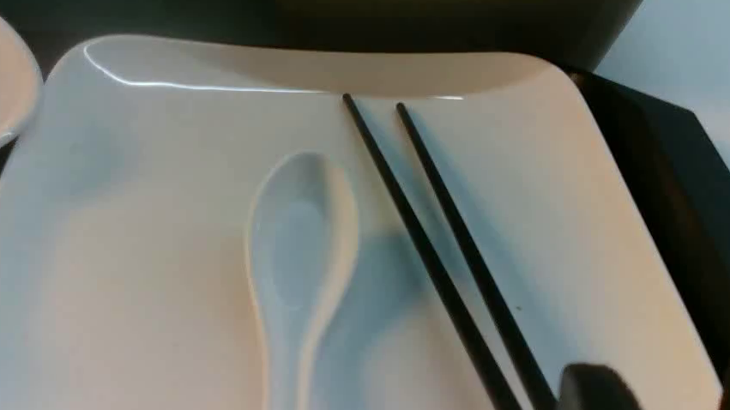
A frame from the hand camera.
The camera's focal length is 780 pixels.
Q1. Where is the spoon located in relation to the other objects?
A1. The spoon is on the white plate, to the left of the black chopsticks.

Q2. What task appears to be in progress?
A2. Possibly arranging or picking up tableware.

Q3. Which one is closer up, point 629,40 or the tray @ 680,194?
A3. Going with the tray @ 680,194.

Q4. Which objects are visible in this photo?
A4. A white plate, a white spoon, a pair of black chopsticks, part of a pale rounded object at the left edge and dark objects around the plate are visible.

